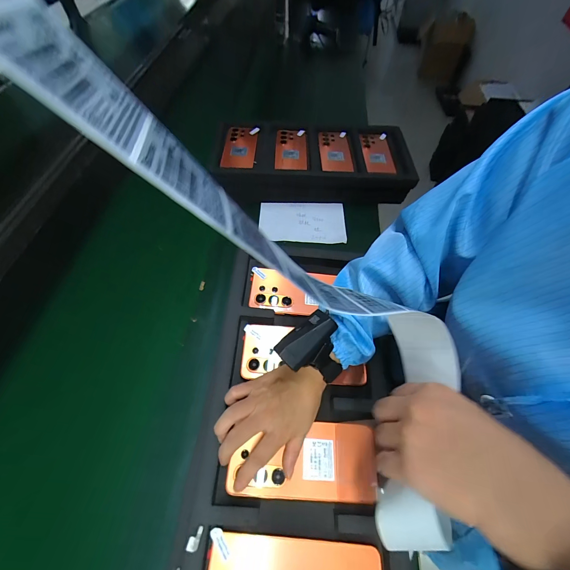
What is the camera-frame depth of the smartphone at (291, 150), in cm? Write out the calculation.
Edge pixels: (291, 130), (291, 170)
True size parallel to the image plane ≈ 10.2 cm
Size in pixels = 170 − 130 = 40 px
Focal length ≈ 280 px
Distance = focal length × true size ÷ size in pixels = 280 × 10.2 ÷ 40 = 71.4 cm
